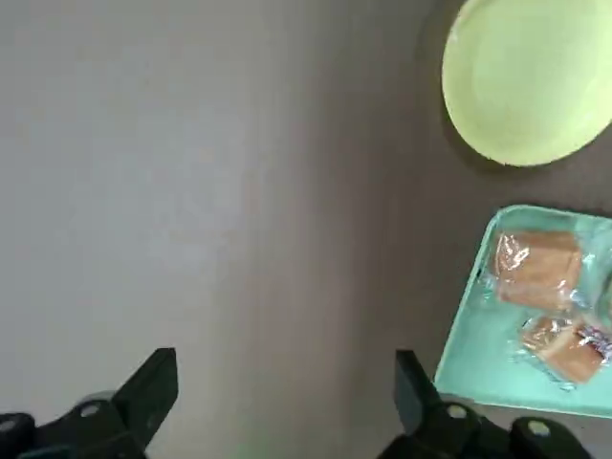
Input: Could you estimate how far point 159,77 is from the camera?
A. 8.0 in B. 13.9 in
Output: B
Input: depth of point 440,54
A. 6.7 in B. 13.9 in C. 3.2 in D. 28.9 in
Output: B
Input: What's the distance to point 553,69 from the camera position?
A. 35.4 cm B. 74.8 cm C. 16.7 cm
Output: A
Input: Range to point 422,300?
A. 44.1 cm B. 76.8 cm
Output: A
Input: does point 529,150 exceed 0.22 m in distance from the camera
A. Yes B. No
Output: A
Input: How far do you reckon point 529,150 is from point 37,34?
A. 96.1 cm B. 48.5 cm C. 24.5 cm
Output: B
